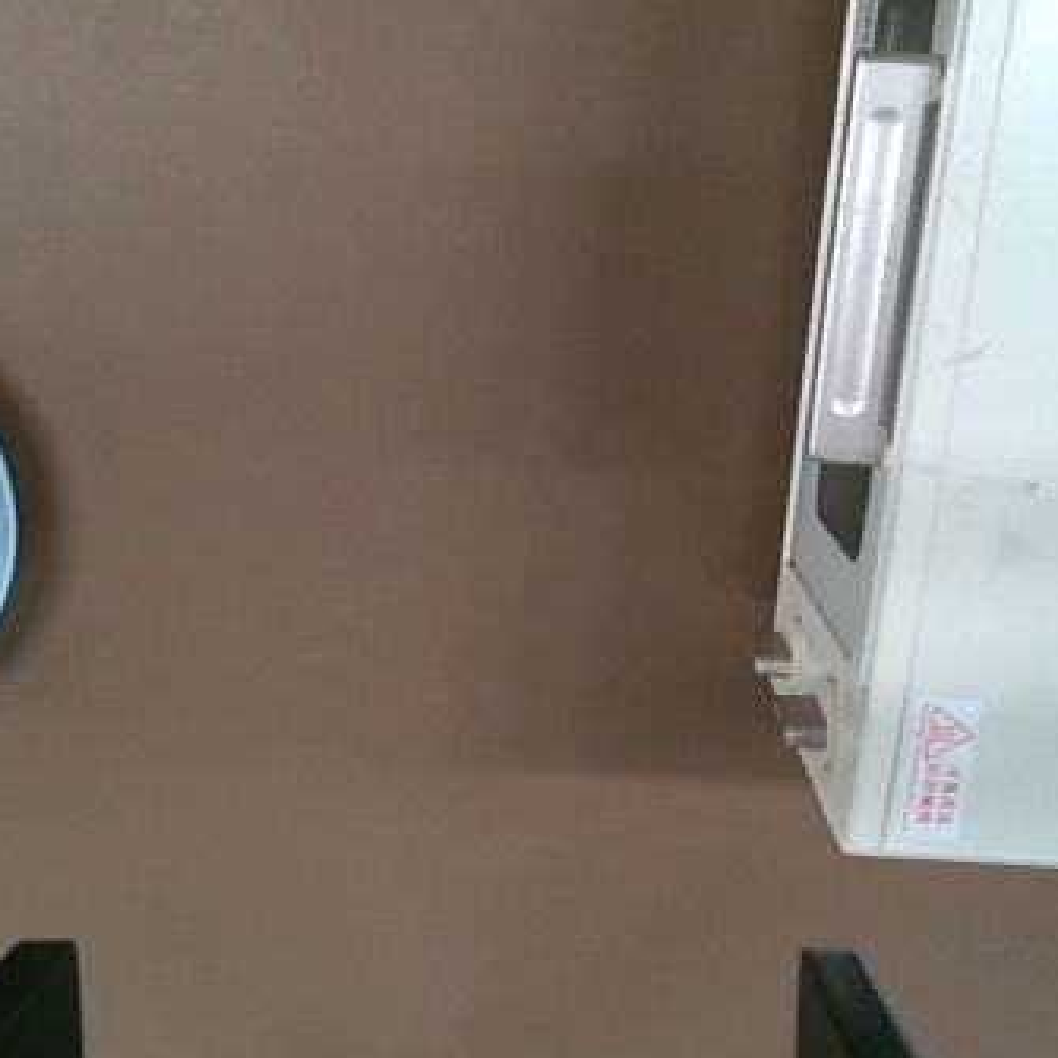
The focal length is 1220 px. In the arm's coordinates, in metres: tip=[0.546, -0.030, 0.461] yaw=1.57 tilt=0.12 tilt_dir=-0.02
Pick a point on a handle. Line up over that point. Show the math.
Handle: at (892, 90)
Where the gripper would land: (523, 406)
Error right in the picture ≈ 0.124 m
Error up in the picture ≈ 0.128 m
Picture right, in the arm's axes = (cos(yaw), sin(yaw)) = (cos(1.57), sin(1.57)) = (0.001, 1.000)
Picture up, in the arm's axes = (-sin(yaw), cos(yaw)) = (-1.000, 0.001)
Move = error right × picture right + error up × picture up = 0.124 × (0.001, 1.000) + 0.128 × (-1.000, 0.001) = (-0.128, 0.124) m
Goal = tip + move = (0.546, -0.030) + (-0.128, 0.124) = (0.418, 0.094) m
Length of the move = √((-0.128)² + 0.124²) = 0.178 m
Lined up already (within 0.02 m)? 0.178 ≥ 0.02, so no
